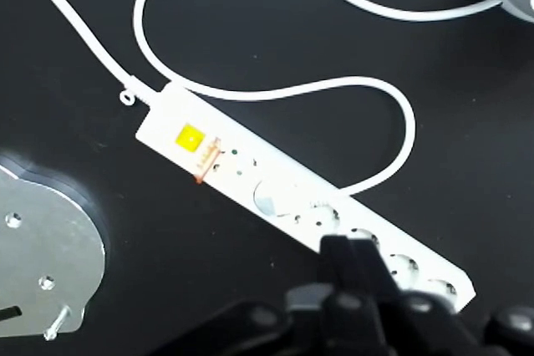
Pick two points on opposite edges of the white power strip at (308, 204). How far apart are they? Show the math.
Physical size ~ 5.8 cm
Edges: (288, 235), (324, 180)
Apparent size = sqrt((324 - 288)**2 + (235 - 180)**2) = 66 px
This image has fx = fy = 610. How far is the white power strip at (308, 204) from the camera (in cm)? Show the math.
Depth = focal length * physical size / apparent size = 610 * 5.8 / 66 = 53.6 cm
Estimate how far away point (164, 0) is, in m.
0.496
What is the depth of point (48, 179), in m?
0.568
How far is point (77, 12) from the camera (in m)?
0.507
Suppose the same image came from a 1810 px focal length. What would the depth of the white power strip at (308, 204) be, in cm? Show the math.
Depth = focal length * physical size / apparent size = 1810 * 5.8 / 66 = 159.1 cm
